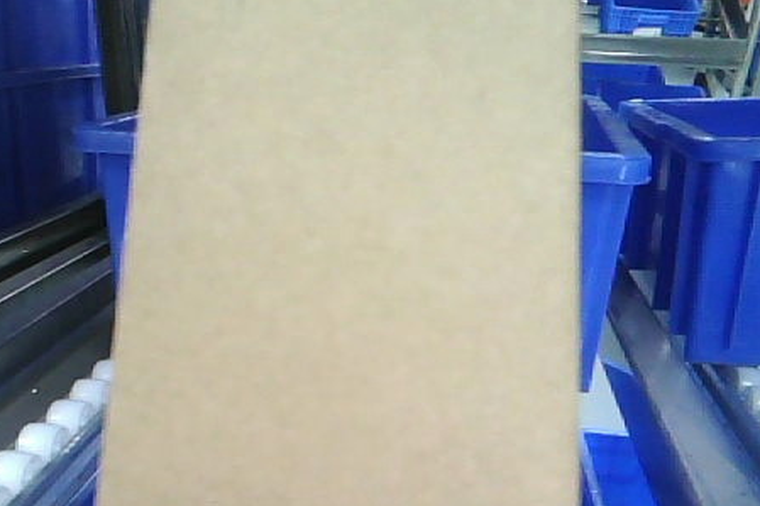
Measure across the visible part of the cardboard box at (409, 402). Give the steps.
Physical size ≈ 4.7 cm
Opposite edges: (110, 402), (576, 402)
Apparent size = 576 − 110 = 466 px
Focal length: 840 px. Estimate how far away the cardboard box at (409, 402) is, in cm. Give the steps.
Depth = focal length × physical size ÷ apparent size = 840 × 4.7 ÷ 466 = 8.5 cm
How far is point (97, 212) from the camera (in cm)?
91.8
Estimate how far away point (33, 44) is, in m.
0.947
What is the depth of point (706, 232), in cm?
60.9
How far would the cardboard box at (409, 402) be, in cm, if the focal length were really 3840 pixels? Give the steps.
Depth = focal length × physical size ÷ apparent size = 3840 × 4.7 ÷ 466 = 38.7 cm
